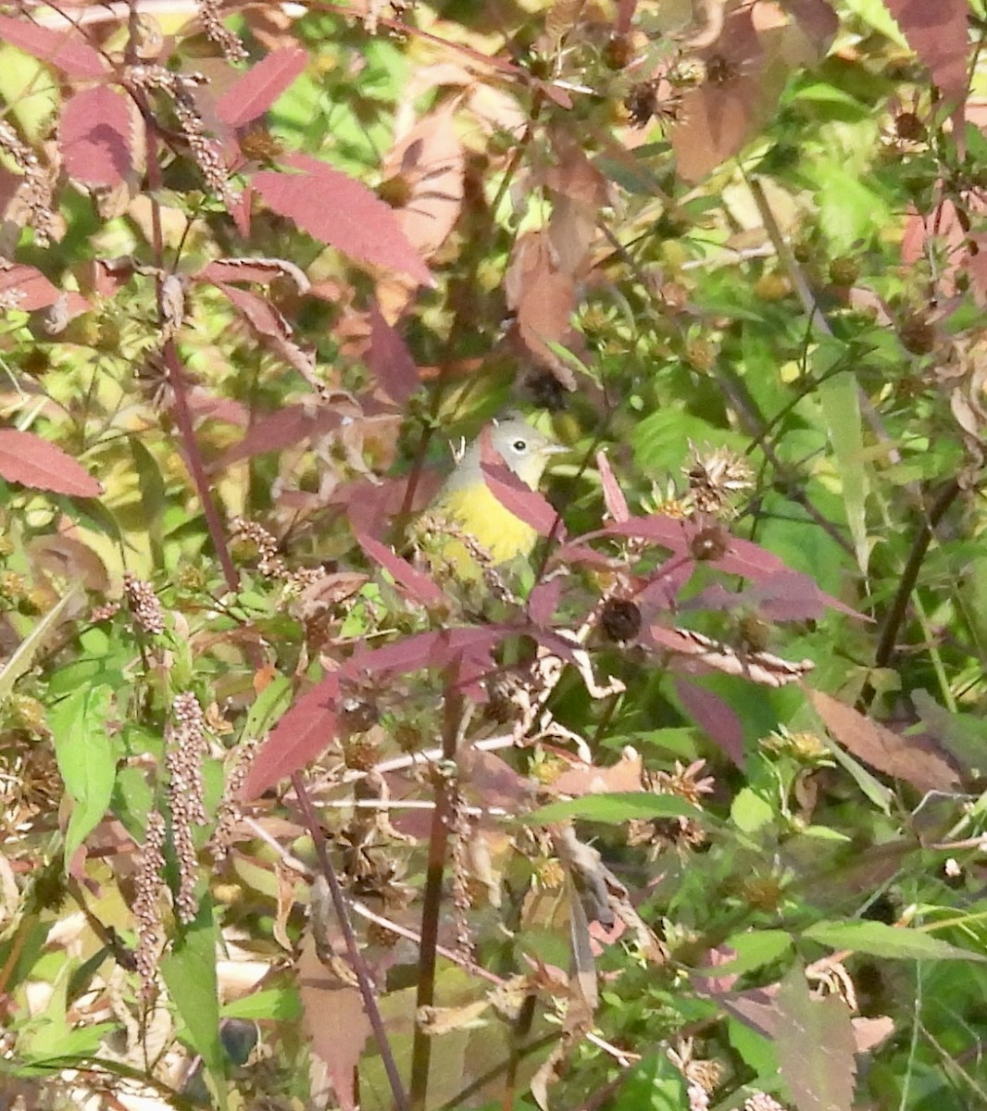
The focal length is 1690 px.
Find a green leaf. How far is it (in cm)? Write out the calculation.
Pixel: (846, 445)
Edge pixels: (830, 350), (866, 570)
Size in pixels = √((866 - 830)² + (570 - 350)²) = 223 px
Actual size ≈ 9.2 cm
Distance = focal length × actual size / size in pixels = 1690 × 9.2 / 223 = 69.7 cm
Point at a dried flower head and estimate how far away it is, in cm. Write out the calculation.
Pixel: (184, 793)
Edge pixels: (184, 691), (187, 922)
Size in pixels = √((187 - 184)² + (922 - 691)²) = 231 px
Actual size ≈ 7.8 cm
Distance = focal length × actual size / size in pixels = 1690 × 7.8 / 231 = 57.1 cm
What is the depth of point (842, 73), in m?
0.978
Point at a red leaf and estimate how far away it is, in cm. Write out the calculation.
Pixel: (339, 215)
Edge pixels: (261, 170), (431, 274)
Size in pixels = √((431 - 261)² + (274 - 170)²) = 199 px
Actual size ≈ 8.0 cm
Distance = focal length × actual size / size in pixels = 1690 × 8.0 / 199 = 67.9 cm
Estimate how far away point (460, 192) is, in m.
0.939
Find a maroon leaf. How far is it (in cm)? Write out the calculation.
Pixel: (326, 694)
Edge pixels: (242, 790), (494, 626)
Size in pixels = √((494 - 242)² + (790 - 626)²) = 301 px
Actual size ≈ 10.5 cm
Distance = focal length × actual size / size in pixels = 1690 × 10.5 / 301 = 59.0 cm
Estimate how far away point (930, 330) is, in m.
0.699
